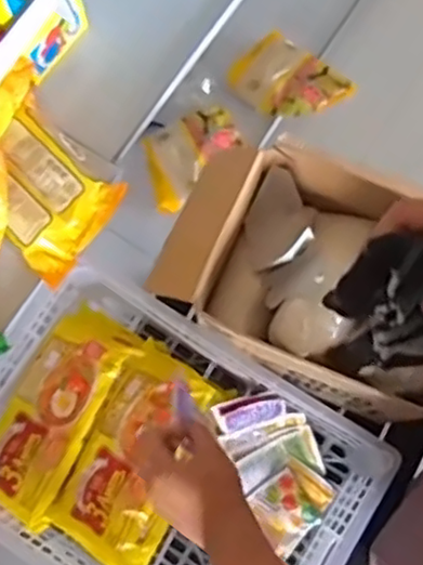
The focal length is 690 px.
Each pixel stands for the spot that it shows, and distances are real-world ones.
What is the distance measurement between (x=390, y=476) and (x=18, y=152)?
544 mm

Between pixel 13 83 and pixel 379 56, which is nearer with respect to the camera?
pixel 13 83

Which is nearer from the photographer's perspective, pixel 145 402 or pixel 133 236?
pixel 145 402

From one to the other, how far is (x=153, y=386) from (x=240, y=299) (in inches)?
6.28

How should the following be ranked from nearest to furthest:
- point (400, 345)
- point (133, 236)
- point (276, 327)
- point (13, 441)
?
point (400, 345) → point (276, 327) → point (13, 441) → point (133, 236)

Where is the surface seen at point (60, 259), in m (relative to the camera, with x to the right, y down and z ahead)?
(-0.171, -0.027, 0.768)

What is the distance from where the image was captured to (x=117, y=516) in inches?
31.49

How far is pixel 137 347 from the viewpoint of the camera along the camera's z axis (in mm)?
848

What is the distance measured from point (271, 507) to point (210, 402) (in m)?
0.156

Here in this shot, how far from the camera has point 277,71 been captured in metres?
1.259

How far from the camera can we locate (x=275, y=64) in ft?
4.208

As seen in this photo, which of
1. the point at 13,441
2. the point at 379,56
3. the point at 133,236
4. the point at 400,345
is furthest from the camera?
the point at 379,56

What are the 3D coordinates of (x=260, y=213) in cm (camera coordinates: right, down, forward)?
(5.8, -8.3, 82.5)

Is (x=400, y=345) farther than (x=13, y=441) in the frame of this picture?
No

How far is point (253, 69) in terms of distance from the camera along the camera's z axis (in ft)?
4.190

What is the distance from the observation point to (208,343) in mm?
808

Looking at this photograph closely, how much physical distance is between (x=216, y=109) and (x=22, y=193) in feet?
1.995

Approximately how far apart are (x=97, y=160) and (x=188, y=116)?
1.544 ft

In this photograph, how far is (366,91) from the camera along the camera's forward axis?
7.755ft

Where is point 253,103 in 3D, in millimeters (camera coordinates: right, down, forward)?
(80, -342, 1299)

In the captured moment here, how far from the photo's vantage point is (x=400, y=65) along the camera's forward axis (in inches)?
91.07

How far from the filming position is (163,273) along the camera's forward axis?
79.7cm

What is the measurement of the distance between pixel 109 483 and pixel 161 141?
64.8 centimetres
